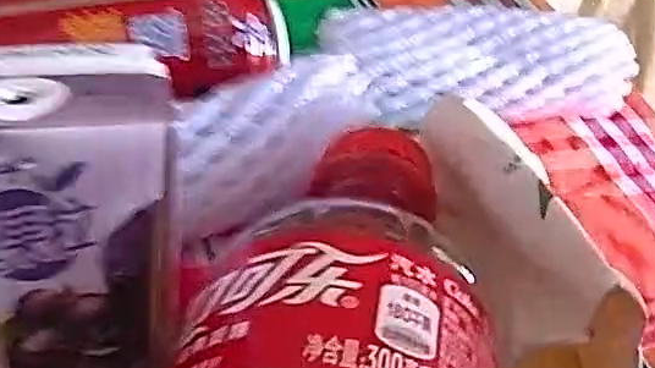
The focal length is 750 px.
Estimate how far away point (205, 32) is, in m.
0.191
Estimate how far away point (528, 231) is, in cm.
14.6
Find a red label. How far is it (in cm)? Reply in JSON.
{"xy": [320, 302], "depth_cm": 11.5}
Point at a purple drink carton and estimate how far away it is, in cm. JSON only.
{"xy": [21, 170], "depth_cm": 10.8}
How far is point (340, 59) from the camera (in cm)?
19.2
